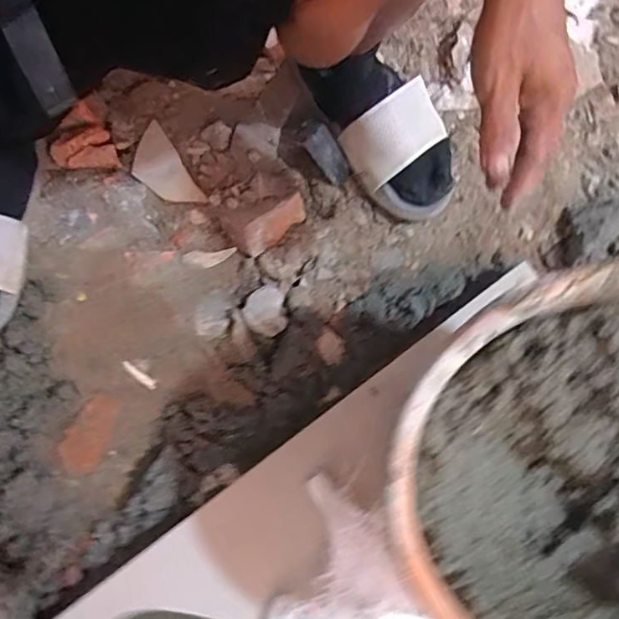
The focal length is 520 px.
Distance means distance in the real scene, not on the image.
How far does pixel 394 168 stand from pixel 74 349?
40.5cm

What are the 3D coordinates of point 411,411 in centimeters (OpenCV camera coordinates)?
(6.4, 6.5, 32.6)

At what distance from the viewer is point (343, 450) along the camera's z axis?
1.617 feet

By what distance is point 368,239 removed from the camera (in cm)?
62.2

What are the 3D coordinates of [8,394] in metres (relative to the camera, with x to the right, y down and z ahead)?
(-0.314, 0.088, 0.517)

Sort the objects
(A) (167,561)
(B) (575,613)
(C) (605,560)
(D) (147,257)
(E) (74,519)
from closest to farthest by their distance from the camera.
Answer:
(B) (575,613)
(C) (605,560)
(A) (167,561)
(E) (74,519)
(D) (147,257)

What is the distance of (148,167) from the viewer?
2.044 ft

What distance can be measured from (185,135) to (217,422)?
0.340 metres

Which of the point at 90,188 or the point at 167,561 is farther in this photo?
the point at 90,188

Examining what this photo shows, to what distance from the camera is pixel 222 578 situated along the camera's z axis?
1.483 feet

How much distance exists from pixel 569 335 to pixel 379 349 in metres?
0.228

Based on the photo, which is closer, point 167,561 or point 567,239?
point 167,561

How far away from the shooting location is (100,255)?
1.895 feet

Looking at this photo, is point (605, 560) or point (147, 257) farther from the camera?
point (147, 257)

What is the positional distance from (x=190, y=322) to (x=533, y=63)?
0.383 m

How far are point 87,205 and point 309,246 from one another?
0.851 ft

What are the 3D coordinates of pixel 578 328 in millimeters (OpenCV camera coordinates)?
(177, 14, 355)

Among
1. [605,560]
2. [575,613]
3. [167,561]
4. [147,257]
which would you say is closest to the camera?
[575,613]

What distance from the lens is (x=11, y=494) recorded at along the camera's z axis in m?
0.467

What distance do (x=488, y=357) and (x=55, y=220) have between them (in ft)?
1.608

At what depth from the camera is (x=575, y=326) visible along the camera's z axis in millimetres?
357

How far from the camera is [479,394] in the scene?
1.148 feet

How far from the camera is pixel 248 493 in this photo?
1.636 feet
